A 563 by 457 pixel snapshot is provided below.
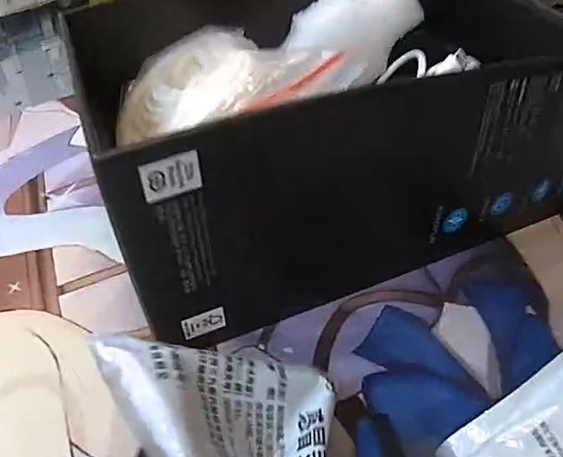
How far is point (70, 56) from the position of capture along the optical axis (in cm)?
14.4

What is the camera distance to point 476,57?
22.2cm

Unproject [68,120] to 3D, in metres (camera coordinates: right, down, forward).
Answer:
(-0.113, -0.061, 0.260)

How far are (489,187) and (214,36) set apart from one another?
11.5 cm

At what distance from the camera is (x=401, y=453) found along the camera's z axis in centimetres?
9.4

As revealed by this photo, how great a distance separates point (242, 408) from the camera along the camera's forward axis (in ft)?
0.333

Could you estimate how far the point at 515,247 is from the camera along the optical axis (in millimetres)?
182

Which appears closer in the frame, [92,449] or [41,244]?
[92,449]

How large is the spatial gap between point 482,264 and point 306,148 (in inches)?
3.58

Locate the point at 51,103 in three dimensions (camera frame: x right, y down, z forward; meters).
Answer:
(-0.133, -0.076, 0.278)

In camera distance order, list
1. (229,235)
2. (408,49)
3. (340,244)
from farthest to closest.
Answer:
(408,49), (340,244), (229,235)

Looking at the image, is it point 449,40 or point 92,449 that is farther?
point 449,40

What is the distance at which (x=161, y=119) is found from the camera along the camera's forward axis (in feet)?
0.501

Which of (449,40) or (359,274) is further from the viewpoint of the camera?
(449,40)

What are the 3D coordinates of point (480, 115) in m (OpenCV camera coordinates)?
(0.056, -0.033, 0.138)

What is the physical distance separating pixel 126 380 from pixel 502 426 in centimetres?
9.4

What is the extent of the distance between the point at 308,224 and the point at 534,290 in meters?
0.090

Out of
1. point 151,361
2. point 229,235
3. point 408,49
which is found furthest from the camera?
point 408,49

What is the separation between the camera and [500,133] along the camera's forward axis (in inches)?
5.75

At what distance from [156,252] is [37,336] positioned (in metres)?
0.070

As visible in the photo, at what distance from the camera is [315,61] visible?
13.7 cm

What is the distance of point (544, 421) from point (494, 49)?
0.528 feet

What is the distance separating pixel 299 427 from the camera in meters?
0.106
